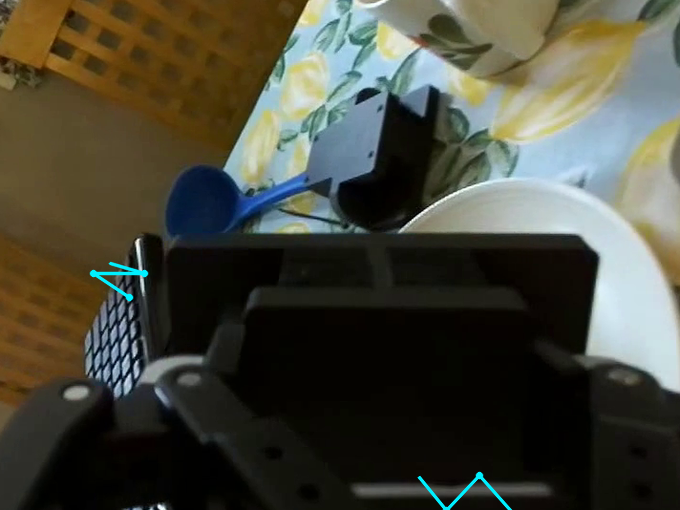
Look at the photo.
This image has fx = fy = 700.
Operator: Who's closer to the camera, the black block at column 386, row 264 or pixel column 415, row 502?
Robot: Pixel column 415, row 502.
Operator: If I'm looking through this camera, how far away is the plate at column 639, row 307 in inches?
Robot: 13.0 in.
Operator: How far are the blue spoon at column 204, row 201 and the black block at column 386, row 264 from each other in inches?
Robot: 21.9 in.
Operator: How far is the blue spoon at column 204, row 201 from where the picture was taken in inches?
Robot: 27.1 in.
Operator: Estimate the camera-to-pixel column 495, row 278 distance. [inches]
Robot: 6.5 in.
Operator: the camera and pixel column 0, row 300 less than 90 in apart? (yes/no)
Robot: Yes.
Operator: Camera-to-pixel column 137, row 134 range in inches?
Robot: 58.2 in.
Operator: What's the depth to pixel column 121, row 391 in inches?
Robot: 19.0 in.
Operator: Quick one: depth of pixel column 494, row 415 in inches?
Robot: 5.4 in.
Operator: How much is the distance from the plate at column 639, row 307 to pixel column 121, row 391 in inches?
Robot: 13.1 in.
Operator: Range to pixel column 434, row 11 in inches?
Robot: 16.5 in.
